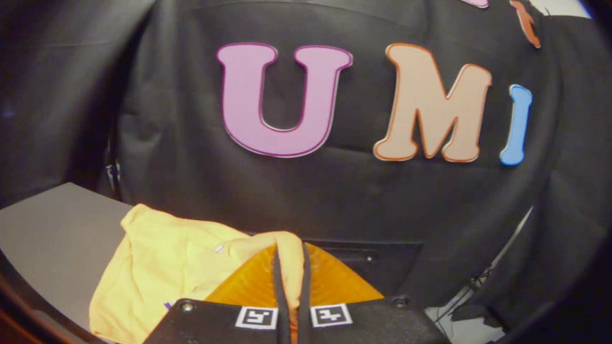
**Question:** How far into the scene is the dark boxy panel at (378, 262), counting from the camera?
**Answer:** 37.1cm

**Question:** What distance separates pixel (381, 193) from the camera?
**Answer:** 56.7cm

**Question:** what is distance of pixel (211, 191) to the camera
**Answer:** 61.1cm

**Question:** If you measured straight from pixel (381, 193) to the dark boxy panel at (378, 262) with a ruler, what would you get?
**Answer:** 24.0cm

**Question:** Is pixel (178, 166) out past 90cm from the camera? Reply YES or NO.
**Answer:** NO

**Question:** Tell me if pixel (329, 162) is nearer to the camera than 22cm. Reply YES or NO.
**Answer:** NO

